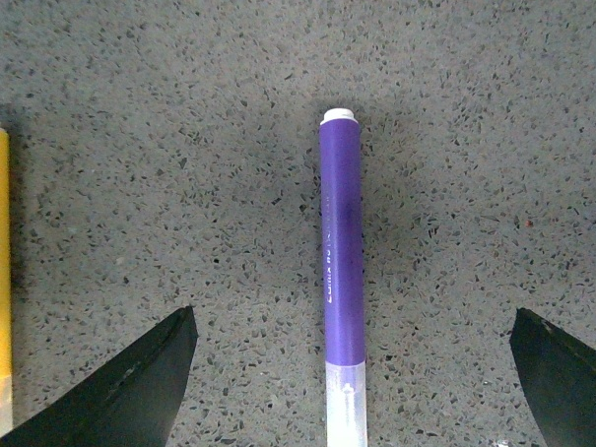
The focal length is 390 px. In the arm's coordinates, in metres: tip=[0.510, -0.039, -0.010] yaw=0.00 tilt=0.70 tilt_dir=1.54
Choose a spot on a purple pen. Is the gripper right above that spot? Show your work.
Purple pen: at (347, 431)
Spot straight below the gripper: (333, 320)
Gap right in the picture: about 0.007 m
Gap up in the picture: about -0.042 m
Picture right, in the arm's axes = (cos(yaw), sin(yaw)) = (cos(0.00), sin(0.00)) = (1.000, 0.000)
Picture up, in the arm's axes = (-sin(yaw), cos(yaw)) = (0.000, 1.000)
Move = gap right * picture right + gap up * picture up = 0.007 * (1.000, 0.000) + (-0.042) * (0.000, 1.000) = (0.007, -0.042) m
New position = tip + move = (0.510, -0.039) + (0.007, -0.042) = (0.517, -0.081) m
Length of the move = sqrt(0.007^2 + (-0.042)^2) = 0.043 m
Lined up (within 0.02 m)? 0.043 >= 0.02, so no
